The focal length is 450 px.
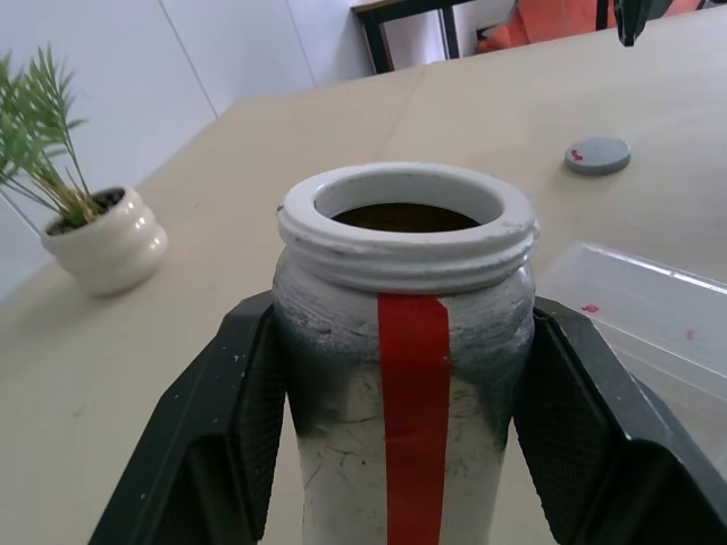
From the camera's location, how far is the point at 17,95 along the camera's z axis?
0.398 metres

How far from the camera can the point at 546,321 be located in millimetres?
76

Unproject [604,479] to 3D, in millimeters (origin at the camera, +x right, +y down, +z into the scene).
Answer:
(33, 28, 60)

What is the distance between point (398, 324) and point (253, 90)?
37.07 inches

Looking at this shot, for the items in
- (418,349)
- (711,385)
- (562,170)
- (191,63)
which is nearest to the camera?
(418,349)

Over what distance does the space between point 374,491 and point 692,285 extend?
0.823 feet

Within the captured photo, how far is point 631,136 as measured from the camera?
15.46 inches

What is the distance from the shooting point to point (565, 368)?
67 millimetres

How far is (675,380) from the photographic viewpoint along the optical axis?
20.9 cm

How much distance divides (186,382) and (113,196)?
1.577 feet

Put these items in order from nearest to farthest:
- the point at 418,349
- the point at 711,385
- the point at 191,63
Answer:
the point at 418,349 < the point at 711,385 < the point at 191,63

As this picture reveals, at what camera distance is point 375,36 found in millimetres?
1232

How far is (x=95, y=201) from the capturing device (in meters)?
0.477

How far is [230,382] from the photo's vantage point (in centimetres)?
6.4

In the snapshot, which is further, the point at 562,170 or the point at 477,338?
the point at 562,170

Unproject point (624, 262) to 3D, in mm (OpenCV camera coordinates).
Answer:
(163, -7, 277)

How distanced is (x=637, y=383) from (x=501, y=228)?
3.0 centimetres

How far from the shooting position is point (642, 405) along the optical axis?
6.0 cm

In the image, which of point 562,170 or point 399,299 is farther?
point 562,170

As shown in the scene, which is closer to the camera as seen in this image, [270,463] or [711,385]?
[270,463]

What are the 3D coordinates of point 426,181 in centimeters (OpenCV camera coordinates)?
(1.2, -1.8, 8.4)

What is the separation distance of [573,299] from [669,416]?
0.219m

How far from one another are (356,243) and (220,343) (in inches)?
1.12
